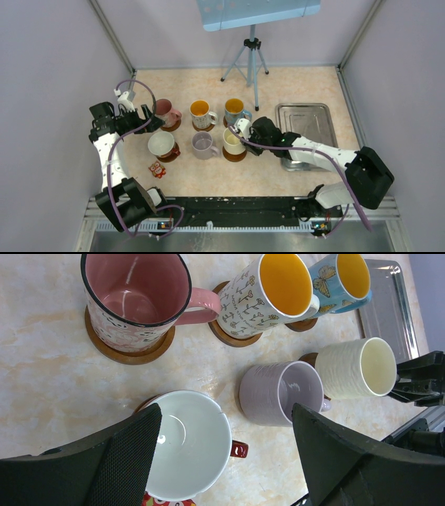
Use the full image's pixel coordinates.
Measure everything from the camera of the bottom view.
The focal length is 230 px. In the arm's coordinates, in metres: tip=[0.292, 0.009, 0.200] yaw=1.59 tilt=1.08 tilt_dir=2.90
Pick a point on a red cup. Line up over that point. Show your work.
Red cup: at (186, 459)
Spot straight below the gripper: (171, 411)
Gap right in the picture ≈ 0.018 m
Gap up in the picture ≈ -0.058 m
Picture right, in the arm's axes = (cos(yaw), sin(yaw)) = (cos(1.59), sin(1.59)) = (-0.019, 1.000)
Picture up, in the arm's axes = (-sin(yaw), cos(yaw)) = (-1.000, -0.019)
Move = gap right · picture right + gap up · picture up = 0.018 · (-0.019, 1.000) + (-0.058) · (-1.000, -0.019) = (0.058, 0.019) m
Target = tip + move = (0.292, 0.009) + (0.058, 0.019) = (0.350, 0.028) m
Length of the move = √(0.058² + 0.019²) = 0.061 m
Lined up before the move (within 0.02 m)? 0.061 ≥ 0.02, so no
